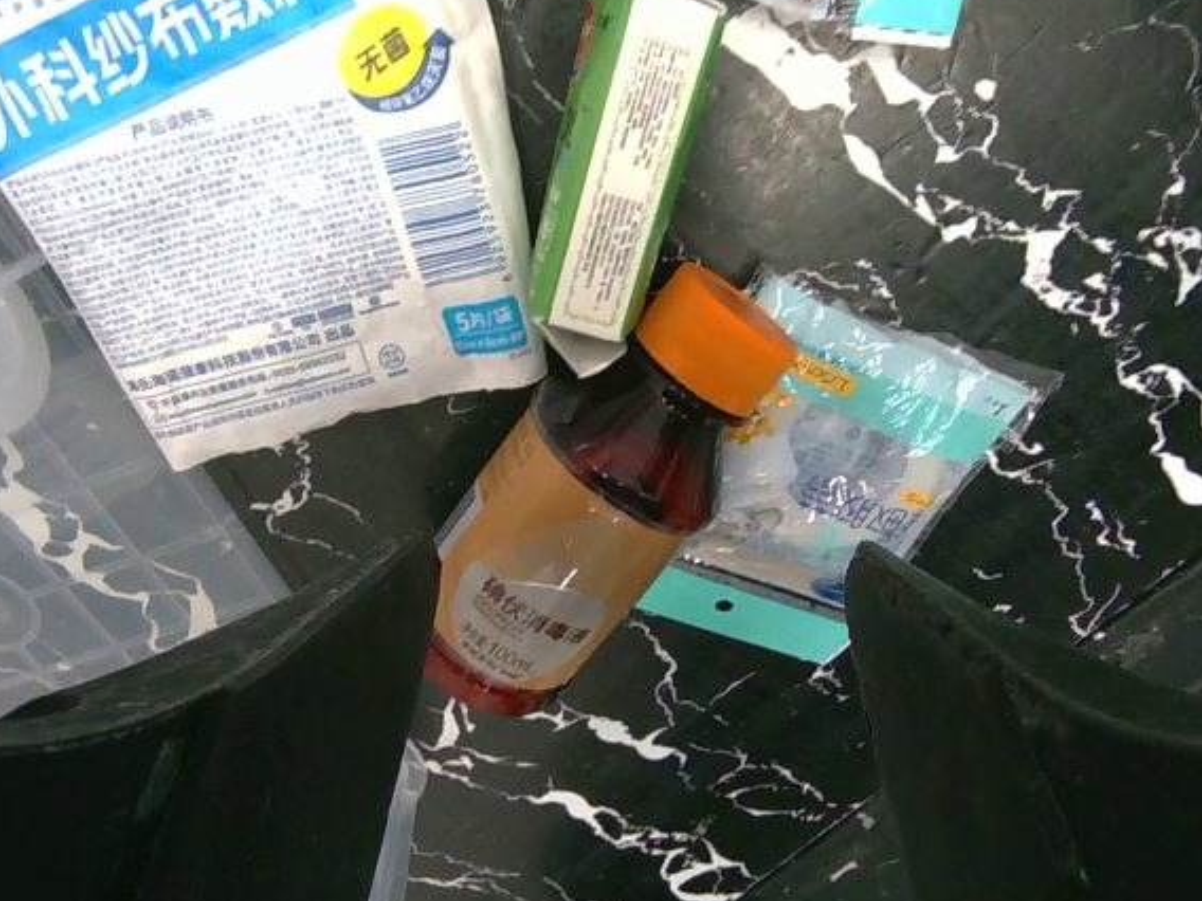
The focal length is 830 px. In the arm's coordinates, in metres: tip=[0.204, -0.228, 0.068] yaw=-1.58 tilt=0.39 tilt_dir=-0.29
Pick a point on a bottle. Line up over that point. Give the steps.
Bottle: at (599, 485)
Where the gripper would land: (633, 530)
Error right in the image ≈ -0.006 m
Error up in the image ≈ 0.009 m
Image right, in the arm's axes = (cos(yaw), sin(yaw)) = (cos(-1.58), sin(-1.58)) = (-0.009, -1.000)
Image up, in the arm's axes = (-sin(yaw), cos(yaw)) = (1.000, -0.009)
Move = error right · image right + error up · image up = -0.006 · (-0.009, -1.000) + 0.009 · (1.000, -0.009) = (0.009, 0.006) m
Target = tip + move = (0.204, -0.228) + (0.009, 0.006) = (0.213, -0.222) m
Distance to move = √(0.009² + 0.006²) = 0.011 m
Already lined up (within 0.02 m)? 0.011 < 0.02, so yes
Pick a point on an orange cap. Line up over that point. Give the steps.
Orange cap: at (701, 326)
Where the gripper would land: (633, 530)
Error right in the image ≈ 0.013 m
Error up in the image ≈ 0.036 m
Image right, in the arm's axes = (cos(yaw), sin(yaw)) = (cos(-1.58), sin(-1.58)) = (-0.009, -1.000)
Image up, in the arm's axes = (-sin(yaw), cos(yaw)) = (1.000, -0.009)
Move = error right · image right + error up · image up = 0.013 · (-0.009, -1.000) + 0.036 · (1.000, -0.009) = (0.036, -0.013) m
Target = tip + move = (0.204, -0.228) + (0.036, -0.013) = (0.240, -0.241) m
Distance to move = √(0.036² + (-0.013)²) = 0.038 m
Already lined up (within 0.02 m)? 0.038 ≥ 0.02, so no
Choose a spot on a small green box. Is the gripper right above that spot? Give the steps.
Small green box: at (650, 30)
Where the gripper would land: (633, 530)
Error right in the image ≈ 0.004 m
Error up in the image ≈ 0.083 m
Image right, in the arm's axes = (cos(yaw), sin(yaw)) = (cos(-1.58), sin(-1.58)) = (-0.009, -1.000)
Image up, in the arm's axes = (-sin(yaw), cos(yaw)) = (1.000, -0.009)
Move = error right · image right + error up · image up = 0.004 · (-0.009, -1.000) + 0.083 · (1.000, -0.009) = (0.083, -0.005) m
Target = tip + move = (0.204, -0.228) + (0.083, -0.005) = (0.287, -0.233) m
Distance to move = √(0.083² + (-0.005)²) = 0.083 m
Lined up (within 0.02 m)? 0.083 ≥ 0.02, so no
